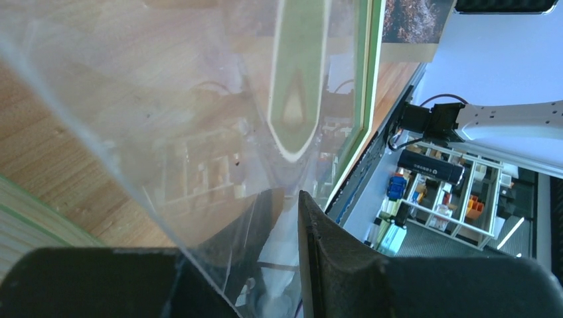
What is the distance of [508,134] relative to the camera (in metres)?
0.54

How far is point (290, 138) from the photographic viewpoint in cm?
25.0

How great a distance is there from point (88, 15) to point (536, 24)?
944 millimetres

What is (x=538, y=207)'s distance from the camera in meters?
3.75

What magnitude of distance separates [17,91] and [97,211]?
0.180ft

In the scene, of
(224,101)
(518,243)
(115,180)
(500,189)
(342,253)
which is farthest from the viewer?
(500,189)

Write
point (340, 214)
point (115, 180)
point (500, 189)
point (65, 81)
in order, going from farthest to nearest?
point (500, 189) > point (340, 214) > point (115, 180) > point (65, 81)

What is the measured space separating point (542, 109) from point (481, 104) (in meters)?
0.43

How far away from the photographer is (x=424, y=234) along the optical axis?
11.970 ft

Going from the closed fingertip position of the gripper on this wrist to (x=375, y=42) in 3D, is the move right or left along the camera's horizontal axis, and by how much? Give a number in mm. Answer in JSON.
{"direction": "right", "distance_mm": 99}

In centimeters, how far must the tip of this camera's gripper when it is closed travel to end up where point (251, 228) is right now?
5.8

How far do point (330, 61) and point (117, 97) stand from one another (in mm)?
203

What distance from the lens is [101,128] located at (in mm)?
111

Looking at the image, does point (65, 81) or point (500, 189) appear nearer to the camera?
point (65, 81)

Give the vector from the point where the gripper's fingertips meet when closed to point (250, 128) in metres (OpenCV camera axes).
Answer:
(-0.023, -0.040, 0.046)

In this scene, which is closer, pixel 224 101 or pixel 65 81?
pixel 65 81

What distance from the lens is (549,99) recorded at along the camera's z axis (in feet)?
2.56

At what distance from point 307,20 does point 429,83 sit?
858mm

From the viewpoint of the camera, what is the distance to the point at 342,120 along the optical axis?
0.35 meters

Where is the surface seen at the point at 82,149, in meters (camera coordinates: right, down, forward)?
(-0.077, -0.005, 0.107)

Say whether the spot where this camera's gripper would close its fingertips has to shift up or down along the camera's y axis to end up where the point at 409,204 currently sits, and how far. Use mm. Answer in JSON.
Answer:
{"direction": "down", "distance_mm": 527}

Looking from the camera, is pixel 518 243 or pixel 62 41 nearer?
pixel 62 41

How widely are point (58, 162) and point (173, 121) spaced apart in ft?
0.17

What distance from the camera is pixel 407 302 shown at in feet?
0.10

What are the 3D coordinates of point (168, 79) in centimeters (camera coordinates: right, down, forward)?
(-5.3, -3.7, 12.9)

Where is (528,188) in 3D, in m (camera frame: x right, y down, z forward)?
(3.321, 0.364, 3.888)

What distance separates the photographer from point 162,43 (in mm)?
121
